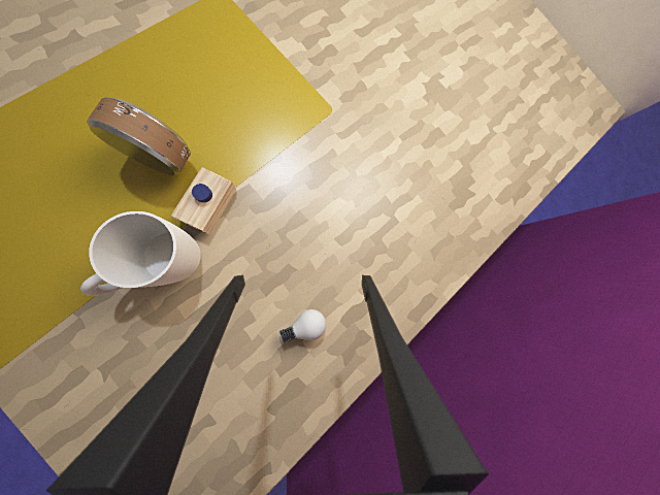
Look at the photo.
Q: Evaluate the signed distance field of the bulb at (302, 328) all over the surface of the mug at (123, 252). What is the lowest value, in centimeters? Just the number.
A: 12.3
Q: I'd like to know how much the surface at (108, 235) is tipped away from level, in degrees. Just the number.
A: 90
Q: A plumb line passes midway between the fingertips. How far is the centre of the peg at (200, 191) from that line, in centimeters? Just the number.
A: 15.1
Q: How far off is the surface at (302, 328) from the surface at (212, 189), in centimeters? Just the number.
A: 19.7
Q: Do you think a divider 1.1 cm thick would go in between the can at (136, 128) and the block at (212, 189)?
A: yes
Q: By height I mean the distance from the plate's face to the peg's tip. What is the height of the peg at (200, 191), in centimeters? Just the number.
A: 1.0
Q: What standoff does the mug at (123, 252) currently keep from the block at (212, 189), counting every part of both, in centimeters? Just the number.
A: 0.9
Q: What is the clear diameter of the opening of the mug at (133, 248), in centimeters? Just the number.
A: 6.6
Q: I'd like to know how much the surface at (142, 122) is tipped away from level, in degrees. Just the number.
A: 27
